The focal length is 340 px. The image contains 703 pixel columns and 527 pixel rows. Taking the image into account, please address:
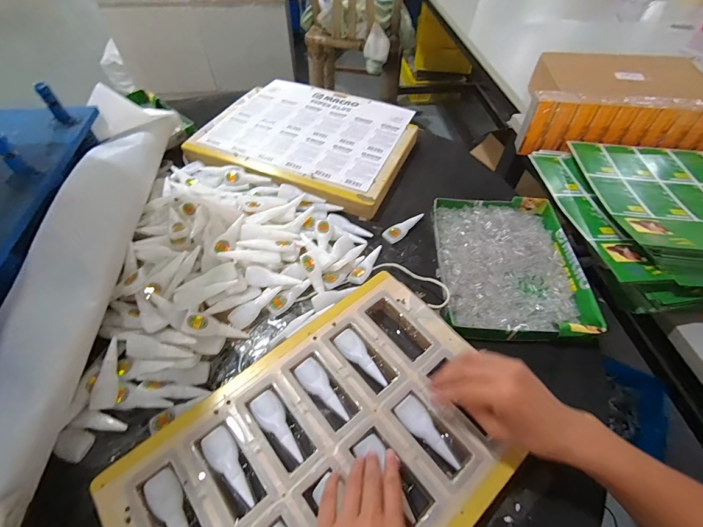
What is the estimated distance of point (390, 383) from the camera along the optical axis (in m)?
0.414

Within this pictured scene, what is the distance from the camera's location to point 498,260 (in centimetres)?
54.7

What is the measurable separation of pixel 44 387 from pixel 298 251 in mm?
339

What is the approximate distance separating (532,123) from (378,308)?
1.733 ft

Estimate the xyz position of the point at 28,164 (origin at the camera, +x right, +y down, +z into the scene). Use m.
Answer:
(-0.427, -0.132, 0.451)

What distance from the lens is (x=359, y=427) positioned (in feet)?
1.257

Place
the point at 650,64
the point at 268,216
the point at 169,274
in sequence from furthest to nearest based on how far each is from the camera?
the point at 650,64
the point at 268,216
the point at 169,274

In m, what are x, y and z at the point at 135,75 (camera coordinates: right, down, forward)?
(-1.363, -1.190, 2.151)

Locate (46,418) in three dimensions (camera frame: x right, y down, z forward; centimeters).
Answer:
(-32.9, 16.7, 36.7)

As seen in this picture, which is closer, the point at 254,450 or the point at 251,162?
the point at 254,450

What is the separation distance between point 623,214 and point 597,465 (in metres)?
0.395

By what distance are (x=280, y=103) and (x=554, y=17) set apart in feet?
4.543

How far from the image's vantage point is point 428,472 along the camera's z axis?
35.5cm

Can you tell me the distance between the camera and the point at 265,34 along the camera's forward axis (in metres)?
2.042

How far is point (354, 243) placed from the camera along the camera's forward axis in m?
0.574

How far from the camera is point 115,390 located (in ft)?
1.397

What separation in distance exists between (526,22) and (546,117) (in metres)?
1.213

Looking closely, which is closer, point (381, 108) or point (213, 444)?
point (213, 444)

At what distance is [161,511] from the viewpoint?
1.100 feet

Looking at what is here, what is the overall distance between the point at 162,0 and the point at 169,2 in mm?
36

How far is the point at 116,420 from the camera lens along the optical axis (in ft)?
1.341

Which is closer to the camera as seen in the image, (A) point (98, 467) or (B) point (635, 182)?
(A) point (98, 467)

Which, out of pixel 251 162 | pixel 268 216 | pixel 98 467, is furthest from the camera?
pixel 251 162
